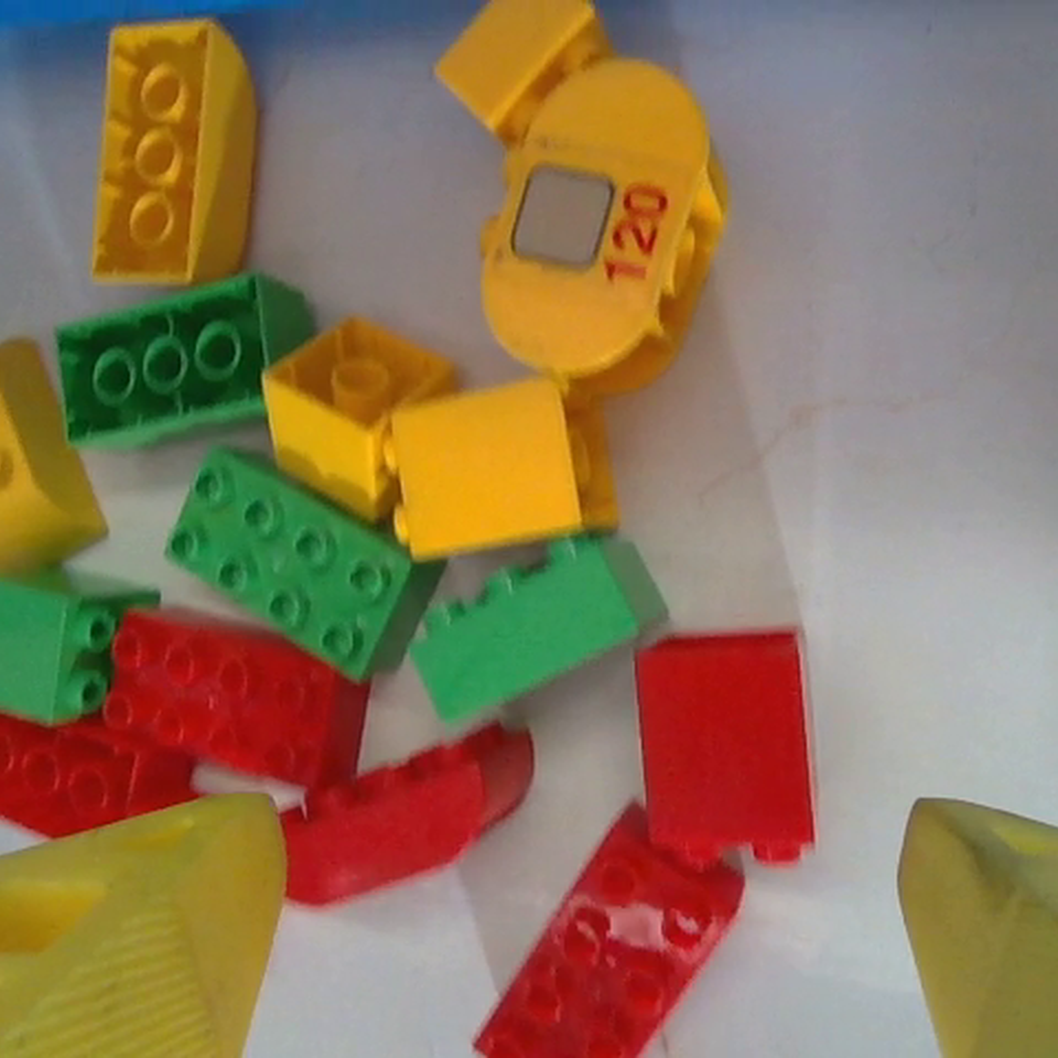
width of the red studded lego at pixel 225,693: 3.2 centimetres
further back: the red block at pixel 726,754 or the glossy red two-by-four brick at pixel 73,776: the glossy red two-by-four brick
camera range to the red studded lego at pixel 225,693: 20.6 centimetres
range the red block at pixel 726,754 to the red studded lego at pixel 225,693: 12.0 centimetres
